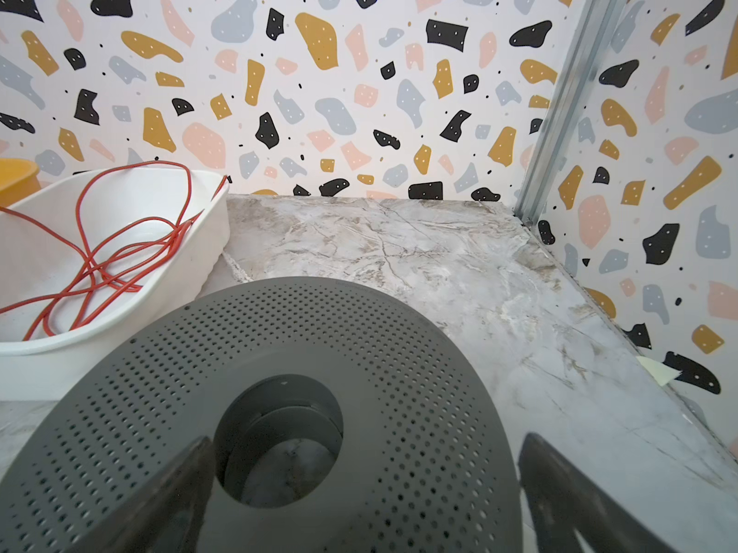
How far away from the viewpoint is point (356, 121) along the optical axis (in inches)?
17.19

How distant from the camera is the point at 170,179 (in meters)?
0.35

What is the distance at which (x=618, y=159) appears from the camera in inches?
14.54

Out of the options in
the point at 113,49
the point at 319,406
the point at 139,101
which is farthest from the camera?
the point at 139,101

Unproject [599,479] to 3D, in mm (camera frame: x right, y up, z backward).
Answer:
(140, -116, -192)

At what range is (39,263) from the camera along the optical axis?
27.6cm

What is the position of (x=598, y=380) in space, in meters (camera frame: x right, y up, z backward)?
(0.180, -0.077, -0.247)

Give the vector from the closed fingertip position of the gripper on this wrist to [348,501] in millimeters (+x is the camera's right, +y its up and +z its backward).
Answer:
(-6, -28, -21)

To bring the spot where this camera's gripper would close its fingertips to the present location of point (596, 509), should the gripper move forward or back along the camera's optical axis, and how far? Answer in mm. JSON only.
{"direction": "back", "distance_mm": 29}

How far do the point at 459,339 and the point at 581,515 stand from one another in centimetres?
20.2

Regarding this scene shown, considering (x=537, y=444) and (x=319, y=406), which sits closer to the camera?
(x=537, y=444)

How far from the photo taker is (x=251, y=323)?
6.99 inches

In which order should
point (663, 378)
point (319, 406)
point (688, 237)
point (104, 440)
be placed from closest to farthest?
point (104, 440), point (319, 406), point (663, 378), point (688, 237)

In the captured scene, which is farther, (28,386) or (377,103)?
(377,103)

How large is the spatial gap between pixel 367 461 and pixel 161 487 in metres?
0.08

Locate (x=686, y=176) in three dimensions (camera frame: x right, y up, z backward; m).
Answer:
(0.303, 0.089, -0.298)

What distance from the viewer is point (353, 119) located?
0.43 meters

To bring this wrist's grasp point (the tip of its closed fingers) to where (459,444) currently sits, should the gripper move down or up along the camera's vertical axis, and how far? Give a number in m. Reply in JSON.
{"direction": "down", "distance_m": 0.018}

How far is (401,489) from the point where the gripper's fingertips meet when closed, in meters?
0.04

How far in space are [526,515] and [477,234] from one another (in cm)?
30.2

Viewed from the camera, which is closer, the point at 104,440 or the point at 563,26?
the point at 104,440

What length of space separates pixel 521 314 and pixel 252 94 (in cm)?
41.4

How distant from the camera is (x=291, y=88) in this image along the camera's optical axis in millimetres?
409

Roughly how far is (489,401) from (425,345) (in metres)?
0.04

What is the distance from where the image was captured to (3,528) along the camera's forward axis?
0.338 ft

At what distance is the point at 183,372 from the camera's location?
152 millimetres

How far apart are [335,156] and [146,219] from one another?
0.25 meters
